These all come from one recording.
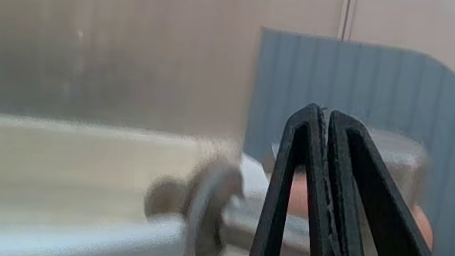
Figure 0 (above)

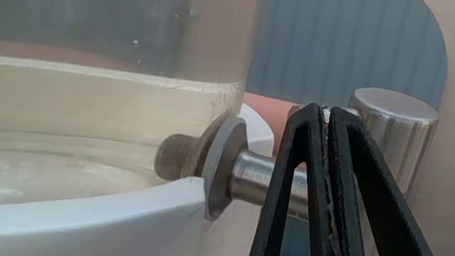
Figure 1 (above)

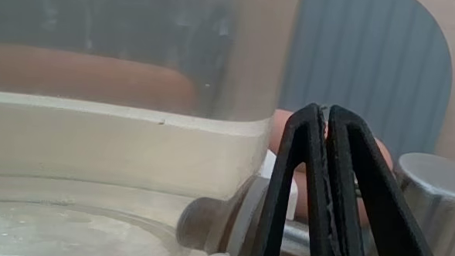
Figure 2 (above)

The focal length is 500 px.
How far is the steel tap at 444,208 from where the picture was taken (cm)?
12.0 centimeters
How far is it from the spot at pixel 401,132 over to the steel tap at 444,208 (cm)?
92.0 centimeters
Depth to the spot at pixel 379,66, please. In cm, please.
97.1 centimeters
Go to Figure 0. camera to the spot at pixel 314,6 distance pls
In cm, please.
103.8 centimeters
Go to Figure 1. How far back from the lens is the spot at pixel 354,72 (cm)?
100.5 centimeters
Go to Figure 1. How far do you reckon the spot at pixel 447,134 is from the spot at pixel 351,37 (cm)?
28.1 centimeters
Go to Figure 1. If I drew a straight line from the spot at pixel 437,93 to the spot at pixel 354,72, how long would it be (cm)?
16.9 centimeters
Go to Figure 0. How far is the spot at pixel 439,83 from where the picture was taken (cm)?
94.3 centimeters
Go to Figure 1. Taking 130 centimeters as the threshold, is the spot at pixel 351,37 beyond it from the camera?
no
